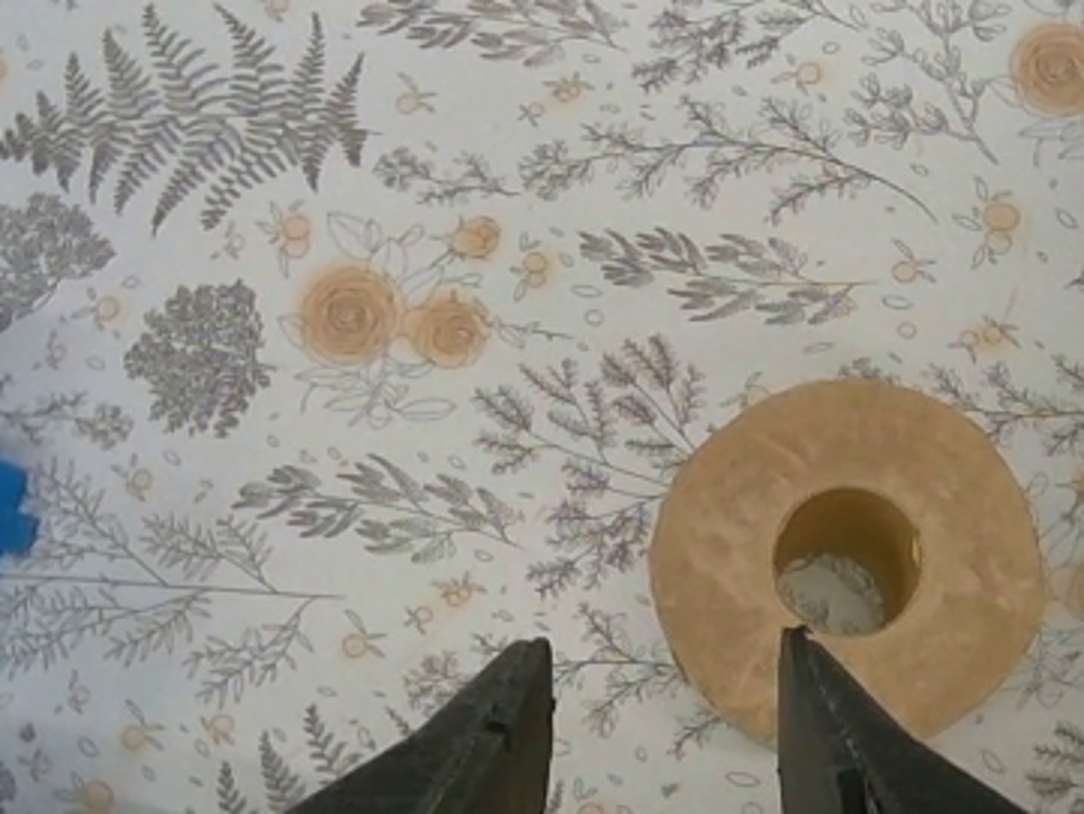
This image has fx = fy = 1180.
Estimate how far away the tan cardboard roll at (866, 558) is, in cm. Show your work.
Actual size ≈ 10.4 cm
Edges: (649, 563), (1040, 555)
Size in pixels = √((1040 - 649)² + (563 - 555)²) = 391 px
Depth = focal length × actual size / size in pixels = 1180 × 10.4 / 391 = 31.4 cm
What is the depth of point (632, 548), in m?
0.43
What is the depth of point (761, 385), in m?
0.44
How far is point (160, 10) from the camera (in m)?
0.49
